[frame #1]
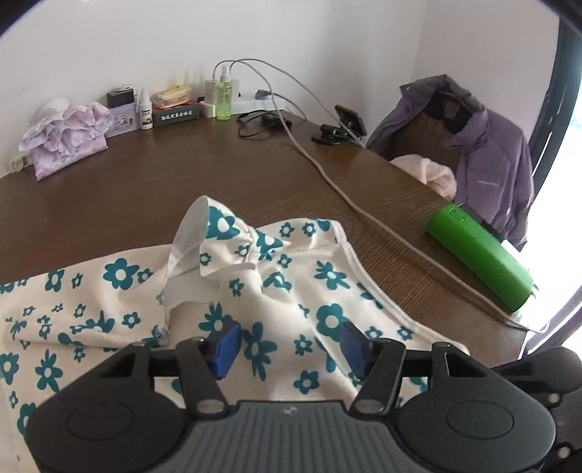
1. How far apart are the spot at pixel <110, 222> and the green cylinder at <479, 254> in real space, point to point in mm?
Looks like 431 millimeters.
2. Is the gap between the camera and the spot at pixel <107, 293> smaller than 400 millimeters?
Yes.
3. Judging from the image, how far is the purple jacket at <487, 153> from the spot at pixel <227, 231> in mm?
Around 747 millimeters.
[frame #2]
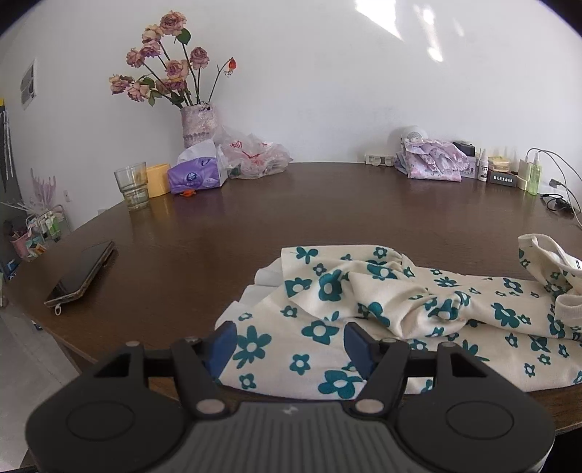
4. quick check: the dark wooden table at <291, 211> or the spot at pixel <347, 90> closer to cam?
The dark wooden table at <291, 211> is nearer the lens.
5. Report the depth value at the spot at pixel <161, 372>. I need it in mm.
83 millimeters from the camera.
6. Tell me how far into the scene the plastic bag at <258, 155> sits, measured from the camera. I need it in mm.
Roughly 743 millimeters.
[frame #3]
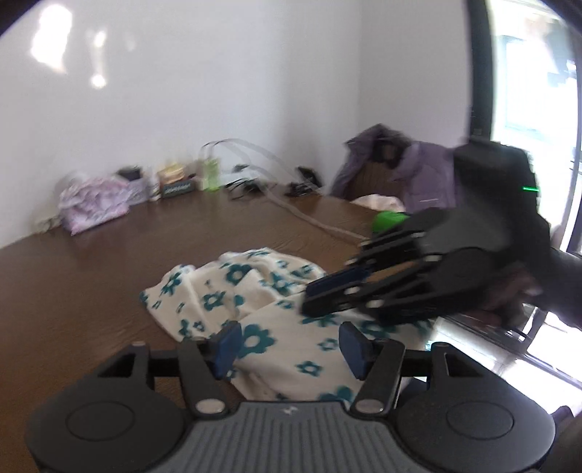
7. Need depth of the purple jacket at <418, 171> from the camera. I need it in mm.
Depth: 843 millimeters.
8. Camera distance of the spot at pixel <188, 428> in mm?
Depth: 51 millimeters.
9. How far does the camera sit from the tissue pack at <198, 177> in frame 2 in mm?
It's 626 millimeters away.
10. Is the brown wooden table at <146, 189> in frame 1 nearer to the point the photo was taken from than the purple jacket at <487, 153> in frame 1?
Yes.
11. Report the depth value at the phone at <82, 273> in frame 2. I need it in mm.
I'd estimate 314 millimeters.
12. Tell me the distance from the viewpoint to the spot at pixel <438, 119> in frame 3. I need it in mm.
Estimated at 1011 millimeters.
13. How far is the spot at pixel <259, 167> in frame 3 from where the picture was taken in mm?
That's 1006 millimeters.
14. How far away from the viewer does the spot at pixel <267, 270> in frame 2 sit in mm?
That's 295 millimeters.
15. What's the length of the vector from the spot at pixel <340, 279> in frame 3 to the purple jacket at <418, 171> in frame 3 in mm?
approx 836 millimeters
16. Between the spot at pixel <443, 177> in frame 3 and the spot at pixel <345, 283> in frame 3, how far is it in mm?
Somewhere around 821 millimeters.
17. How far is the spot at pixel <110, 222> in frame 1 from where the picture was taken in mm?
The camera is 256 millimeters from the spot at pixel <110, 222> in frame 1.
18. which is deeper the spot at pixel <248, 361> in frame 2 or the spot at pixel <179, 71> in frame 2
The spot at pixel <179, 71> in frame 2, it's more distant.
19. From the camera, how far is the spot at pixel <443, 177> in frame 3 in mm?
Its depth is about 786 millimeters.
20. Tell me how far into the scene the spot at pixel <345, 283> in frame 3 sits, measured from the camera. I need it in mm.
Approximately 193 millimeters.
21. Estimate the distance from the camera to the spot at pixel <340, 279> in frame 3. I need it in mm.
The camera is 196 millimeters from the spot at pixel <340, 279> in frame 3.
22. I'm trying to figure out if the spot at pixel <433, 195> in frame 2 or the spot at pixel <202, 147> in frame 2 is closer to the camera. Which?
Looks like the spot at pixel <433, 195> in frame 2.
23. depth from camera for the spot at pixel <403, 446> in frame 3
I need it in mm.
45 millimeters.
